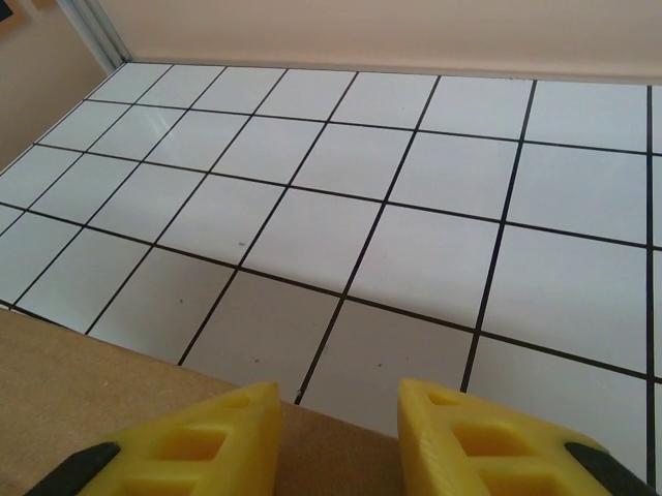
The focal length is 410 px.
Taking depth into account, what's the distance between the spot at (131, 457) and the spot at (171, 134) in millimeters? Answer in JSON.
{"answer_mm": 499}
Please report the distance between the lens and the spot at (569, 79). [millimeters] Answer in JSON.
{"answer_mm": 414}
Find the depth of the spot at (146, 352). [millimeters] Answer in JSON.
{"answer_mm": 321}
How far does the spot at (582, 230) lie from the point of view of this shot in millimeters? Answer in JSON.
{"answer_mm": 308}
